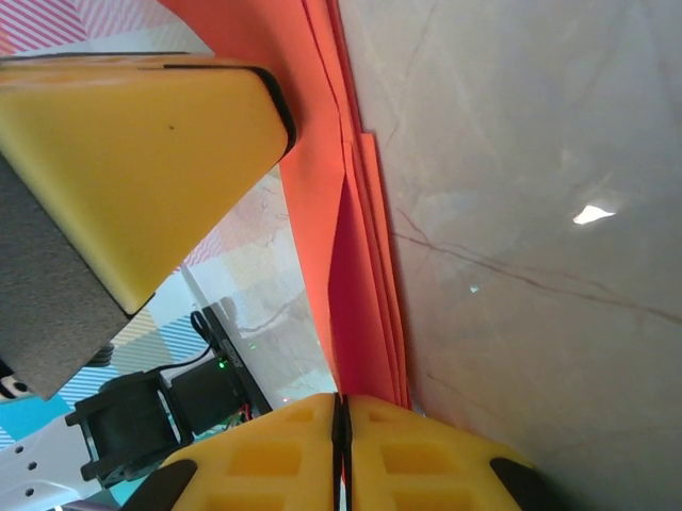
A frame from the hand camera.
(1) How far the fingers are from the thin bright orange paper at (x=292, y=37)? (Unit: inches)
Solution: 3.0 in from the fingertips.
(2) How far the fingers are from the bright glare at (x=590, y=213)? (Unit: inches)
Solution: 2.8 in from the fingertips.
